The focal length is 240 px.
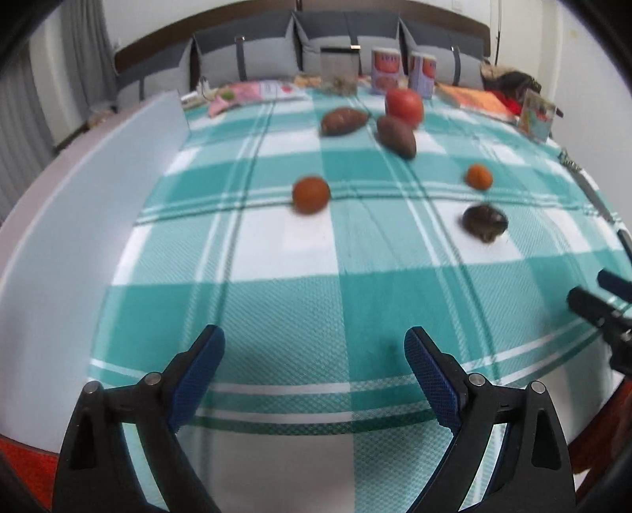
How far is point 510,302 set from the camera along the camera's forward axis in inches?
5.33

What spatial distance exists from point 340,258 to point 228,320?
87 millimetres

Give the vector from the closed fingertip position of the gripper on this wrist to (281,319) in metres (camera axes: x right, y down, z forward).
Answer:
(-0.019, 0.000, 0.015)

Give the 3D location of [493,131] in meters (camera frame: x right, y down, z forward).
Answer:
(0.376, -0.271, 0.348)

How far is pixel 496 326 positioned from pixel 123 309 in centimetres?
28.1

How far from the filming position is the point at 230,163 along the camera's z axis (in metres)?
0.271

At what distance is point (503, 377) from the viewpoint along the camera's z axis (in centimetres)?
10.5

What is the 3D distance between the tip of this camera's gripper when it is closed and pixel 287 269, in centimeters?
5.1

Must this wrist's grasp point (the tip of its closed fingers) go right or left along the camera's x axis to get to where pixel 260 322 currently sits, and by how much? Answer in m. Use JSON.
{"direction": "left", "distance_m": 0.032}

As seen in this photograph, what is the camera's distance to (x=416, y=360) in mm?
97

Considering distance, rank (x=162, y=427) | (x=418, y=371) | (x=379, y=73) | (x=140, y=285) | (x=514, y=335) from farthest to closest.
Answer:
1. (x=379, y=73)
2. (x=140, y=285)
3. (x=514, y=335)
4. (x=418, y=371)
5. (x=162, y=427)

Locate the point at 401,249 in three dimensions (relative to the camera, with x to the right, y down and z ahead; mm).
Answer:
(65, -9, 172)

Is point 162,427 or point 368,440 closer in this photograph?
point 162,427

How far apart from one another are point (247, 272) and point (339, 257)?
66 mm

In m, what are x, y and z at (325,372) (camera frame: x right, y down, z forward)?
(0.007, 0.061, 0.124)

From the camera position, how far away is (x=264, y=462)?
0.093m

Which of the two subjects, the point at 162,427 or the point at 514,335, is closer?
the point at 162,427

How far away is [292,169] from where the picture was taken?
0.815ft

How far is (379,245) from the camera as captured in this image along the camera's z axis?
6.93 inches

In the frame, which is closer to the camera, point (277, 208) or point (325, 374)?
point (325, 374)

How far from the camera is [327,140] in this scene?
0.289 metres

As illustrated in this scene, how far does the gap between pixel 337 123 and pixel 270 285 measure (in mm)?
231

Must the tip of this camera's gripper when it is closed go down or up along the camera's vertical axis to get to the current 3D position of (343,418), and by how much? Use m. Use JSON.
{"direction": "down", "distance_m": 0.046}

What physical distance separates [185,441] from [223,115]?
526 mm

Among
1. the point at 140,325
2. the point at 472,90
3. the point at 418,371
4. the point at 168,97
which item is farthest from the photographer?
the point at 472,90

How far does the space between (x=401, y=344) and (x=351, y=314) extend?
3.5cm

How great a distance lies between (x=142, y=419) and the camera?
1.87 inches
